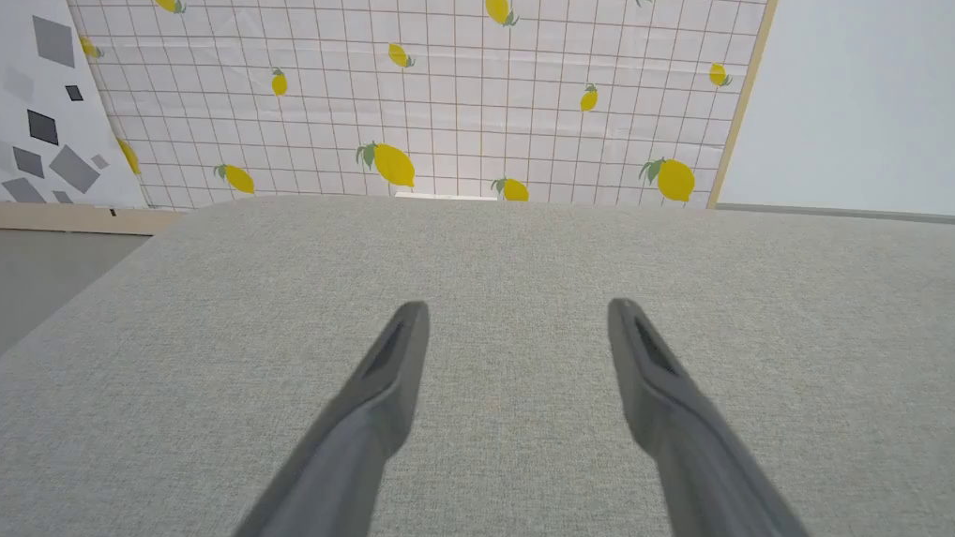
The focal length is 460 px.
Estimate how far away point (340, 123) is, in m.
0.85
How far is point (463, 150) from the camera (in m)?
0.87
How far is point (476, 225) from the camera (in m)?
0.39
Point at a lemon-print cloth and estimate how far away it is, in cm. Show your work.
Pixel: (532, 82)
Opposite edges: (98, 85), (744, 85)
Apparent size = 744 − 98 = 646 px
True size ≈ 115.4 cm
Depth = focal length × true size / apparent size = 460 × 115.4 / 646 = 82.2 cm
